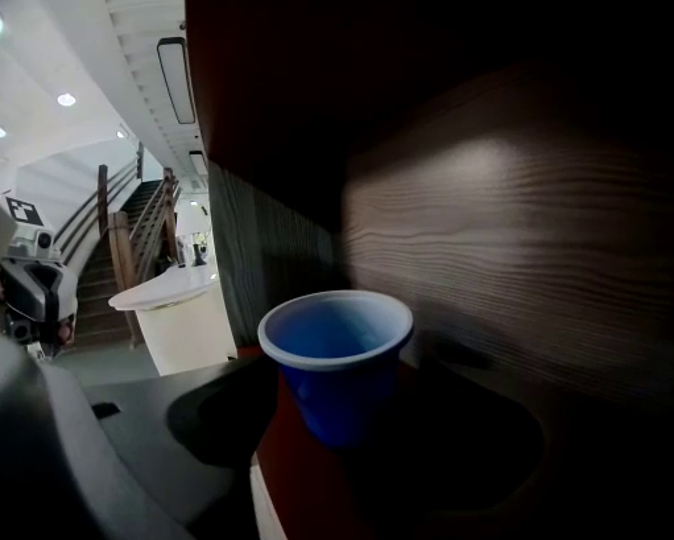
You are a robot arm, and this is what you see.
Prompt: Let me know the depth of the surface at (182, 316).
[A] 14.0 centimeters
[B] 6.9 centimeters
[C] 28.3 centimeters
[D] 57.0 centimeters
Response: D

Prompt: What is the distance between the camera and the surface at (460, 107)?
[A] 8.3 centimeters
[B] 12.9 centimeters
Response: A

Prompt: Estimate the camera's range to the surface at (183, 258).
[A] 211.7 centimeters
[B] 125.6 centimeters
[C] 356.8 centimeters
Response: C

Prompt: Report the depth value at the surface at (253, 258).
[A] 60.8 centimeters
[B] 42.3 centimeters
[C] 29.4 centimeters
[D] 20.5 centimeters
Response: D

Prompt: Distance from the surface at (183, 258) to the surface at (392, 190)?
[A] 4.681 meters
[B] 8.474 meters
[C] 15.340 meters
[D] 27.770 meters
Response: A

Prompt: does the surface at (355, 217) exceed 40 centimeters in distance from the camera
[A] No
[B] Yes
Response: A

